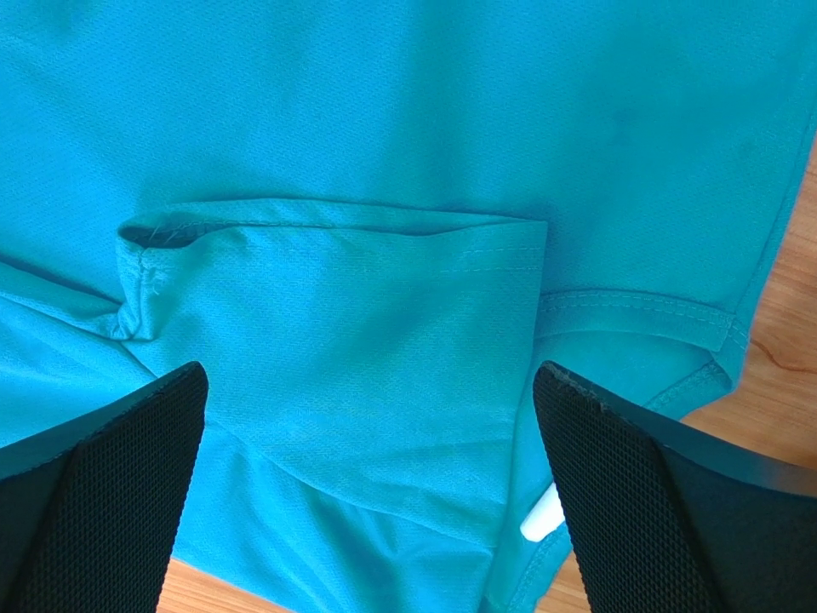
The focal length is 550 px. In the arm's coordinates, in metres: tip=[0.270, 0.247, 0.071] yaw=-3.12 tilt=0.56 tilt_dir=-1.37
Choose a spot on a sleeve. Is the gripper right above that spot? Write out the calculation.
Sleeve: at (349, 307)
Where the gripper would land: (391, 303)
Error right in the picture ≈ -0.016 m
Error up in the picture ≈ -0.003 m
Picture right, in the arm's axes = (cos(yaw), sin(yaw)) = (cos(-3.12), sin(-3.12)) = (-1.000, -0.022)
Picture up, in the arm's axes = (-sin(yaw), cos(yaw)) = (0.022, -1.000)
Move = error right * picture right + error up * picture up = -0.016 * (-1.000, -0.022) + (-0.003) * (0.022, -1.000) = (0.016, 0.003) m
New position = tip + move = (0.270, 0.247) + (0.016, 0.003) = (0.286, 0.250) m
Length of the move = sqrt(0.016^2 + 0.003^2) = 0.016 m
Lined up (within 0.02 m)? 0.016 < 0.02, so yes
